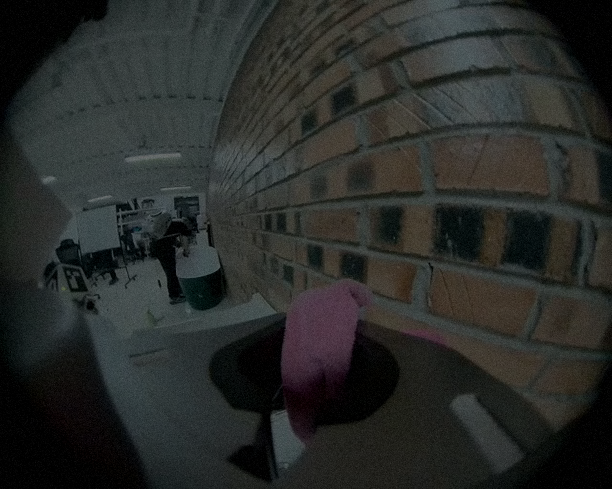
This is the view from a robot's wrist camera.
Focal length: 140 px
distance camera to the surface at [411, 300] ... 0.132 metres
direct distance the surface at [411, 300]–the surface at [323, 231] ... 0.152 metres
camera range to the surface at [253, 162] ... 0.431 metres
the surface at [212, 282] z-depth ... 1.678 metres
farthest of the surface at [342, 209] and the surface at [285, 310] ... the surface at [285, 310]
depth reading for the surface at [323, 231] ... 0.227 metres
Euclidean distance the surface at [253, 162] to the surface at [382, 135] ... 0.428 metres
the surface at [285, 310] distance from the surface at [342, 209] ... 0.330 metres
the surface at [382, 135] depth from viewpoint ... 0.129 metres
